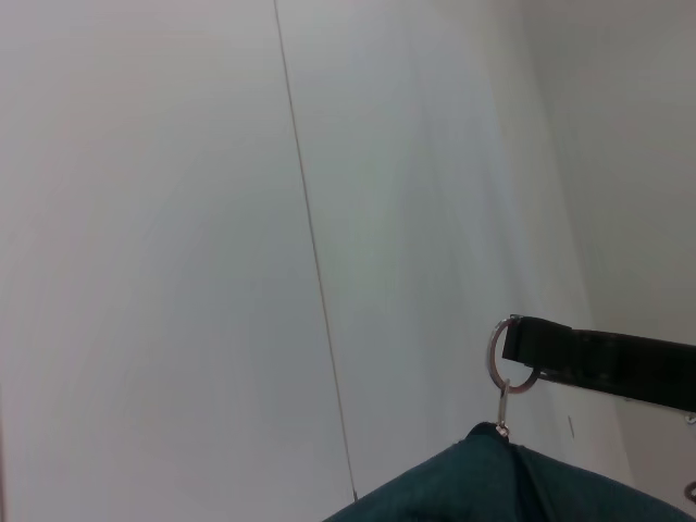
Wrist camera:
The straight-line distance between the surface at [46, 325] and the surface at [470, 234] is 79.5 centimetres.
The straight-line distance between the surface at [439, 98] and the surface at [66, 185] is 81.3 centimetres.
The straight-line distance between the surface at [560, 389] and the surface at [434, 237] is 48.9 centimetres.
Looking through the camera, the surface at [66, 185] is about 52.0 centimetres away.
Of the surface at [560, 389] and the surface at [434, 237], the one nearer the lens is the surface at [434, 237].
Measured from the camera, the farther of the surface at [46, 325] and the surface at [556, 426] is the surface at [556, 426].
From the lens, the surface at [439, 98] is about 119.2 centimetres away.
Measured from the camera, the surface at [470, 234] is 113.7 centimetres away.
